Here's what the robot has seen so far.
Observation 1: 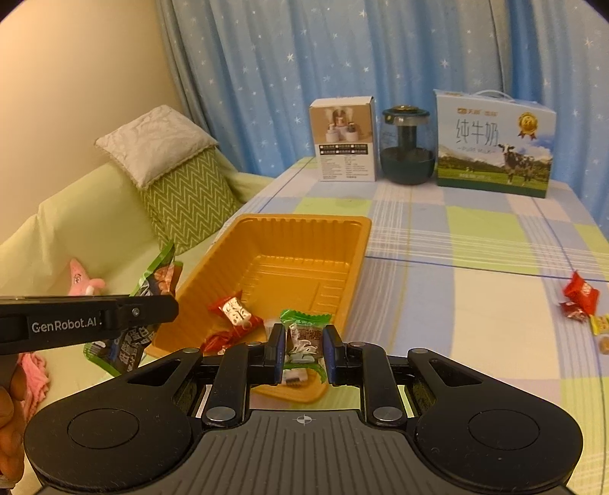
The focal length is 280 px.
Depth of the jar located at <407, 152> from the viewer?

around 21.8 in

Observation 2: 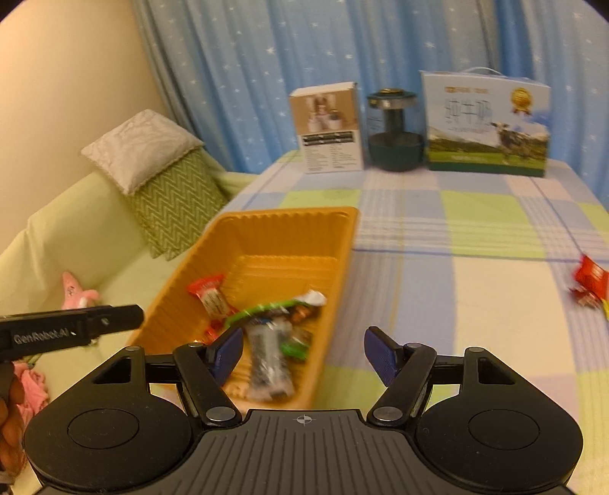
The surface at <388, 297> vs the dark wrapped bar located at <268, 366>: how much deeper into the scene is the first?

around 2.4 in

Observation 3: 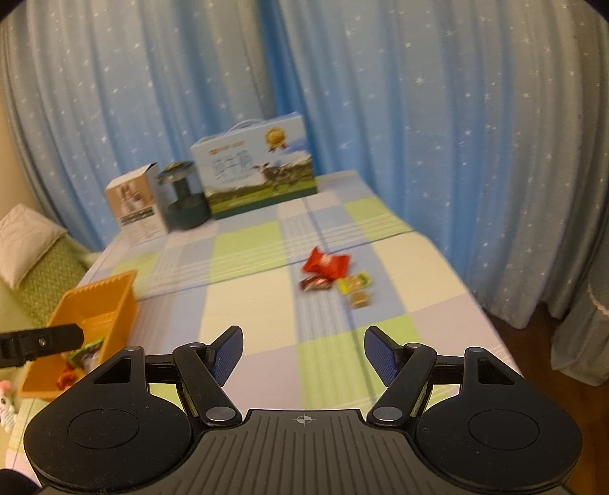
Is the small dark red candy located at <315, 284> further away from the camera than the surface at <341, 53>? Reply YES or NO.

NO

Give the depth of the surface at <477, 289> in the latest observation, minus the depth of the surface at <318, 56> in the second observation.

15.2 in

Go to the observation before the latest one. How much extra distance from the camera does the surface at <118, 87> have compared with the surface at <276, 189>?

around 17.9 in

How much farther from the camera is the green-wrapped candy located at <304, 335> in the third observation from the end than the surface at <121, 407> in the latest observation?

3.4 in

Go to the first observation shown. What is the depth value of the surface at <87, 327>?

around 3.6 in

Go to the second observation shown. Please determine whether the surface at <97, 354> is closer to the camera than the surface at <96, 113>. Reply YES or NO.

YES

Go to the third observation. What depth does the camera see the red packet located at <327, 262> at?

around 17.3 in

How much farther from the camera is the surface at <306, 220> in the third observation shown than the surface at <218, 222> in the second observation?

7.8 in

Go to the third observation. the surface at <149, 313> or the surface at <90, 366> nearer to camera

the surface at <90, 366>

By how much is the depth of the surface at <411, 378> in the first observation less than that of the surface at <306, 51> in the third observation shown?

21.7 in

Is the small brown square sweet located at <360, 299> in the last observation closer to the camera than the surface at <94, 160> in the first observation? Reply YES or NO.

YES

